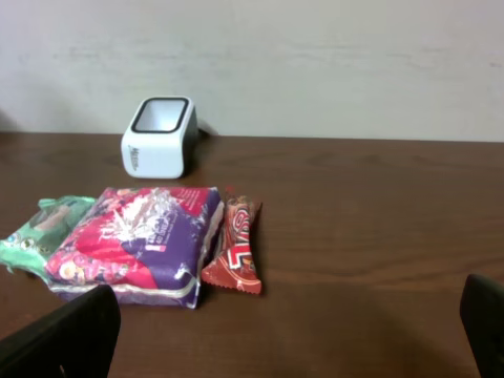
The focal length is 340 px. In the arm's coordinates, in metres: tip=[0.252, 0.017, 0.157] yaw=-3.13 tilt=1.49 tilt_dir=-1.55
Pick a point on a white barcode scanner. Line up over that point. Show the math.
White barcode scanner: pixel (158, 143)
Where the gripper would land: below the picture
Offset right in the picture ≈ -0.174 m
Offset up in the picture ≈ 0.361 m
Picture right, in the arm's axes = (cos(yaw), sin(yaw)) = (cos(-3.13), sin(-3.13)) = (-1.000, -0.012)
Picture up, in the arm's axes = (-sin(yaw), cos(yaw)) = (0.012, -1.000)
Move = offset right * picture right + offset up * picture up = -0.174 * (-1.000, -0.012) + 0.361 * (0.012, -1.000) = (0.178, -0.359) m
Target = tip + move = (0.252, 0.017) + (0.178, -0.359) = (0.430, -0.342) m
Length of the move = sqrt(0.178^2 + (-0.359)^2) = 0.401 m
Already lined up (within 0.02 m)? 0.401 >= 0.02, so no
